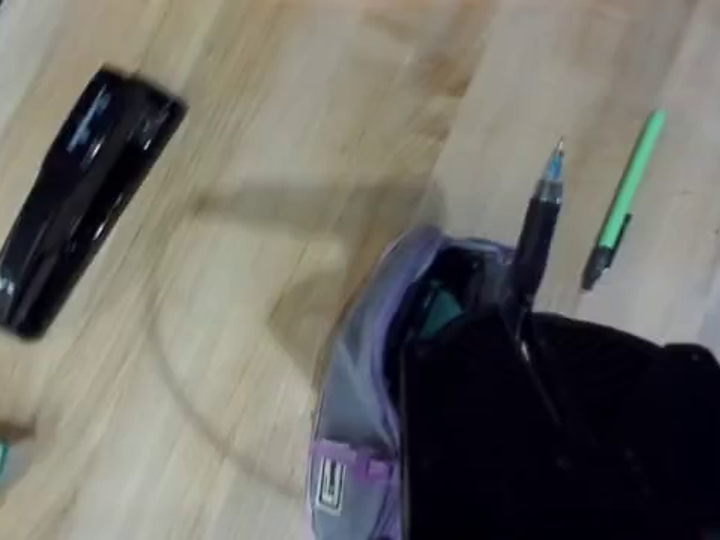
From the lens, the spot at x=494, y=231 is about 15.4 inches away.
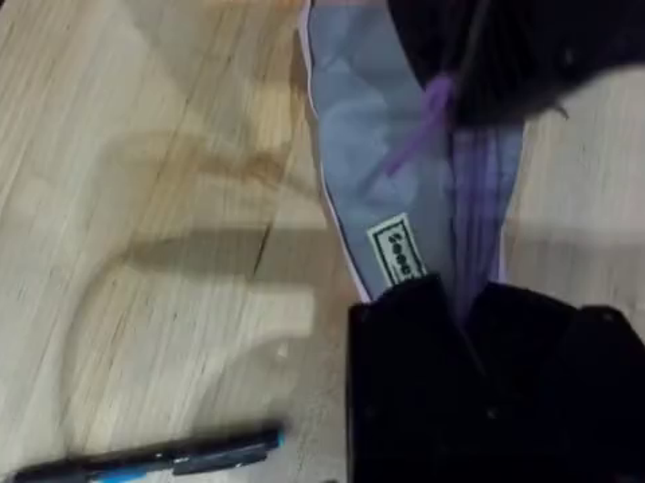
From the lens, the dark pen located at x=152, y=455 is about 9.7 inches away.
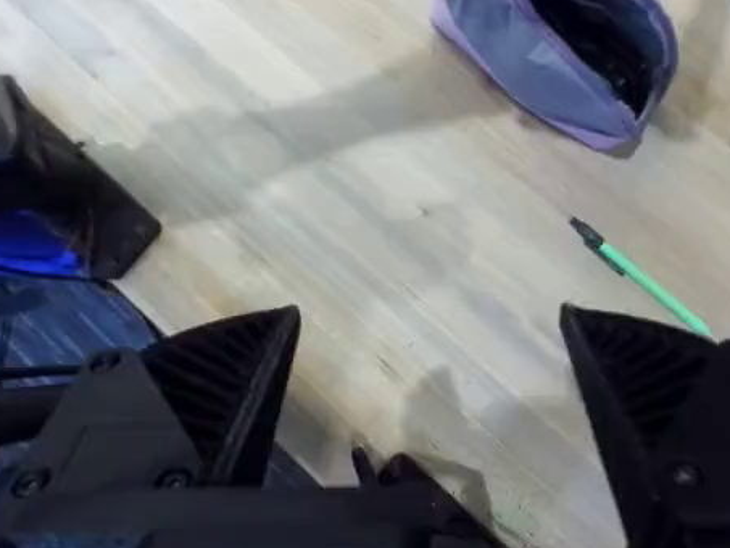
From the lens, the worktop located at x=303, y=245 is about 21.4 inches away.
